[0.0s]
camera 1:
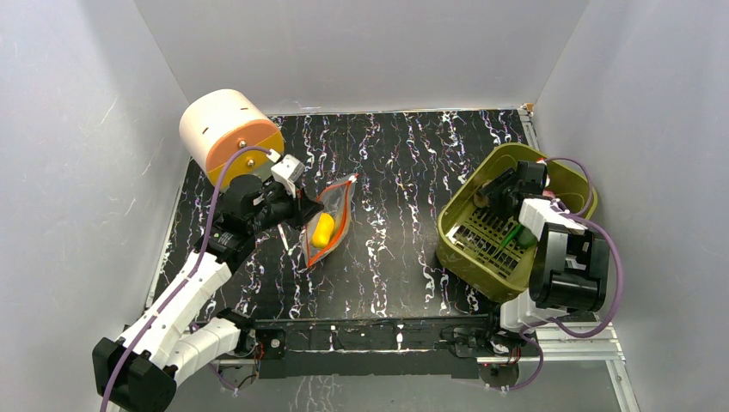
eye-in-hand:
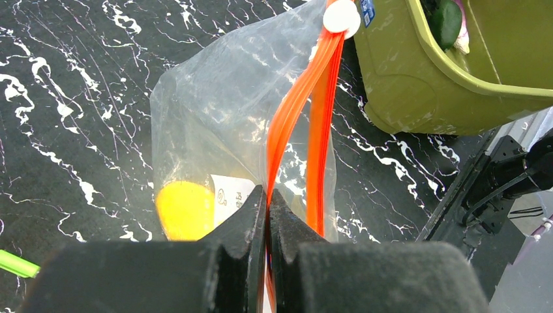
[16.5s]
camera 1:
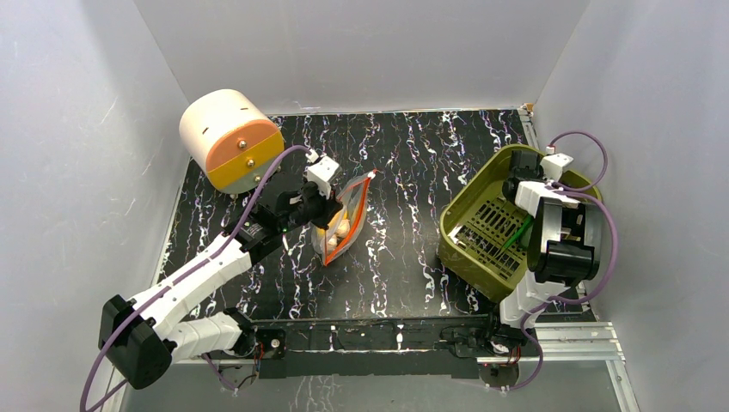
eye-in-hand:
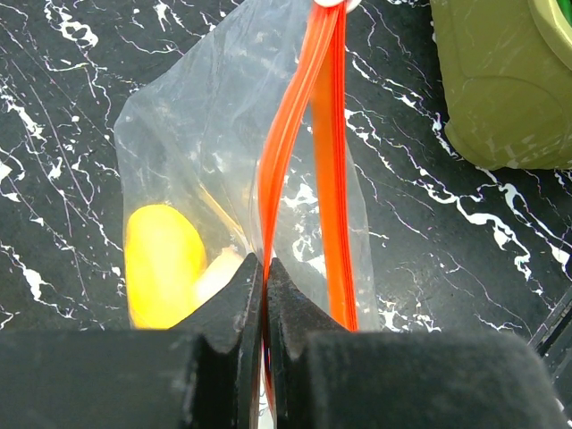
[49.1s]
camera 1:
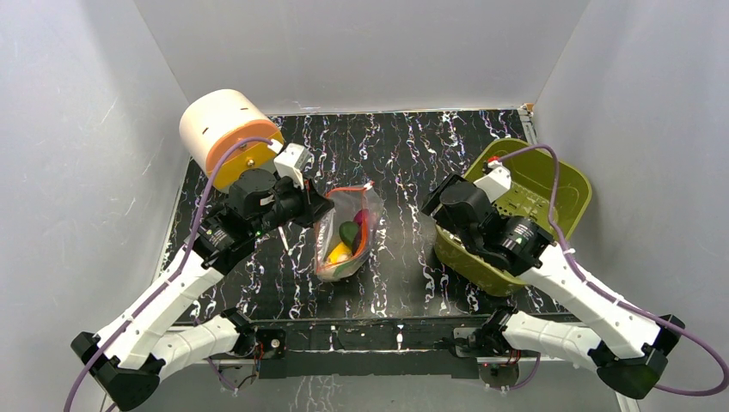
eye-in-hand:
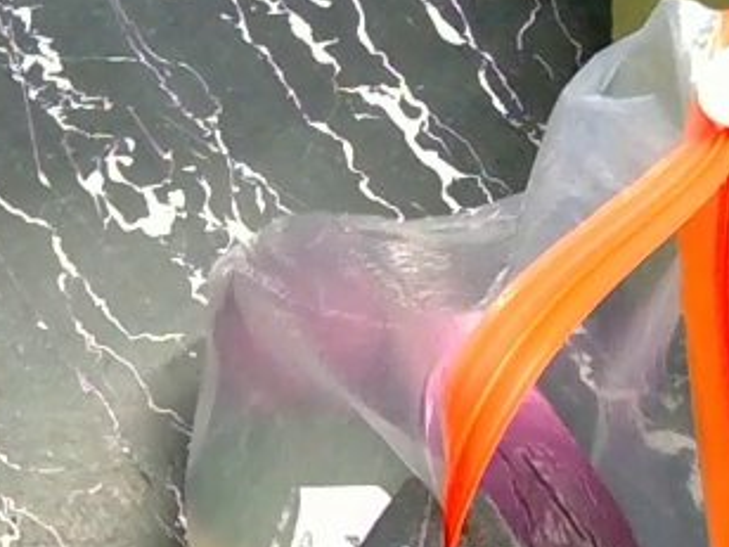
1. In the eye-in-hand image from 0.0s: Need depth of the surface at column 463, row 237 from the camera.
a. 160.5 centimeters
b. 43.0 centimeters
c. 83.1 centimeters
b
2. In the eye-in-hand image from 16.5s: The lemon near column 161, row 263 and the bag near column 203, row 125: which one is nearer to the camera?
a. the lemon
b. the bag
a
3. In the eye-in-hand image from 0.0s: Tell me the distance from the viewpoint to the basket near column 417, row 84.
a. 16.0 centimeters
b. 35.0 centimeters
b
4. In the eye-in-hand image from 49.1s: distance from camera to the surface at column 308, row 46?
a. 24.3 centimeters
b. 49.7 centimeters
b
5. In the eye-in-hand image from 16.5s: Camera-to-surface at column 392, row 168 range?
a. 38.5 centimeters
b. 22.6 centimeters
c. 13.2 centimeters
a
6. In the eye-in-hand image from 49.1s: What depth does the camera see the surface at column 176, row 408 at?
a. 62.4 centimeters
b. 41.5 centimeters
b
